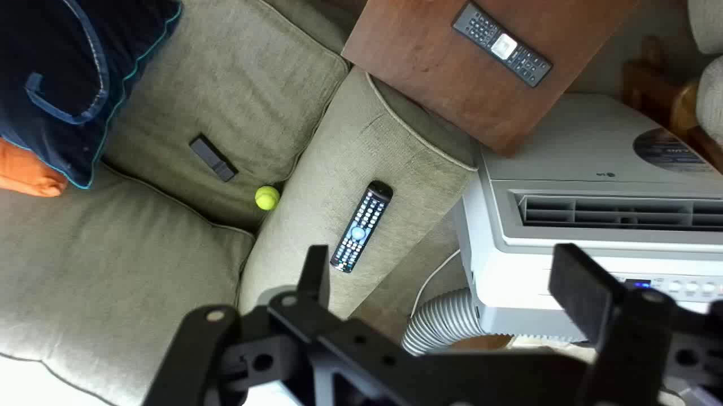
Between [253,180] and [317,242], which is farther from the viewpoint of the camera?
[253,180]

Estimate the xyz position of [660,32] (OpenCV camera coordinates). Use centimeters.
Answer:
(85.5, -50.2, 119.6)

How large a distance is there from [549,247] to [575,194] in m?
0.136

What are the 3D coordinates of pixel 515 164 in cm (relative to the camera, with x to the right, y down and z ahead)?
(30.9, -8.5, 84.3)

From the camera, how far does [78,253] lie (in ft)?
2.903

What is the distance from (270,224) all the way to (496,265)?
0.548 metres

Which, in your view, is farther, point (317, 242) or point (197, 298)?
point (197, 298)

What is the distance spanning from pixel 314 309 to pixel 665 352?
0.262 feet

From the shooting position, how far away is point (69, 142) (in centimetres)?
75.5

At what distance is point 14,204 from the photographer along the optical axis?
0.879m

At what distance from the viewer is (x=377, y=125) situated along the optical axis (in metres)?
0.750

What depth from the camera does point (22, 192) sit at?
2.782ft

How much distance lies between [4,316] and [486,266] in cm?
90.9

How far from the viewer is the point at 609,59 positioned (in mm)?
1251

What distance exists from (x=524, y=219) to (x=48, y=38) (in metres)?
0.889

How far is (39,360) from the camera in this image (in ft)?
2.669

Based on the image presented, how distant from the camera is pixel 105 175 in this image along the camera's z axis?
101.6 centimetres

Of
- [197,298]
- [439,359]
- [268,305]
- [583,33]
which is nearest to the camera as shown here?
[439,359]

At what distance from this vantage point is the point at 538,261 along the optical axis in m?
0.667

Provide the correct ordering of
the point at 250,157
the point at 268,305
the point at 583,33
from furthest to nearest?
1. the point at 250,157
2. the point at 583,33
3. the point at 268,305

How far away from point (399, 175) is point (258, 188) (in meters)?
0.477

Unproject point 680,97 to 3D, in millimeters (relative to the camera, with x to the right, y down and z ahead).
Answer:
(737, -255, 966)

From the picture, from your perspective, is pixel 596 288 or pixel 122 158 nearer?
pixel 596 288
